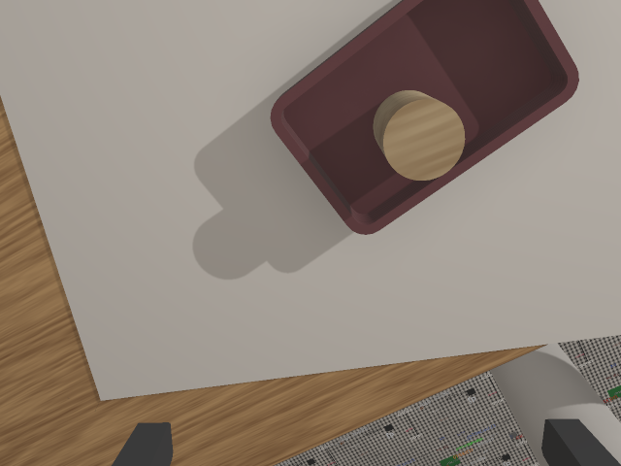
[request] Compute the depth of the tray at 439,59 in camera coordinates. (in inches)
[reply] 12.6 inches
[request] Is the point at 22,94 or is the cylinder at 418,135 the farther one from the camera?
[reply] The point at 22,94
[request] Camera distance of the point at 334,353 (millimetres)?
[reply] 388 millimetres
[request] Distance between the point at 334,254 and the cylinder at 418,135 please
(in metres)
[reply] 0.113 metres
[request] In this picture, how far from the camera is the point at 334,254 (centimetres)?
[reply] 36.4 centimetres
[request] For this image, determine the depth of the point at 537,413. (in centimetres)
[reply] 57.2 centimetres
